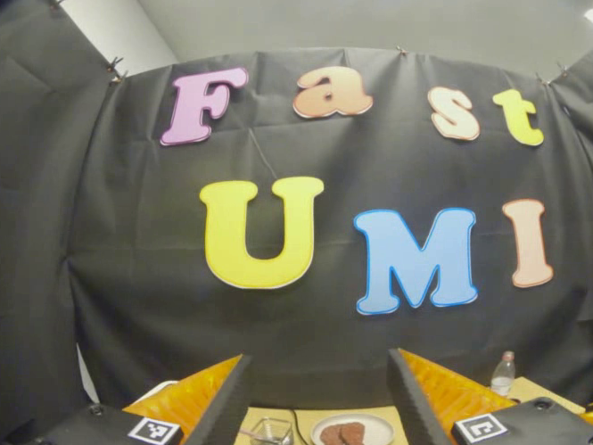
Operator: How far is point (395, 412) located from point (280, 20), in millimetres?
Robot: 3273 mm.
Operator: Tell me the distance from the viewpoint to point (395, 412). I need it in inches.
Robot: 25.1 in.
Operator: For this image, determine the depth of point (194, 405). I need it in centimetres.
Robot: 8.9 cm.
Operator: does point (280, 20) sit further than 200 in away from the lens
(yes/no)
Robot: No.
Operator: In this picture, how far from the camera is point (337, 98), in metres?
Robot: 0.928 m.
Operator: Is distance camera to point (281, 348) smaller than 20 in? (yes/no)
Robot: No.
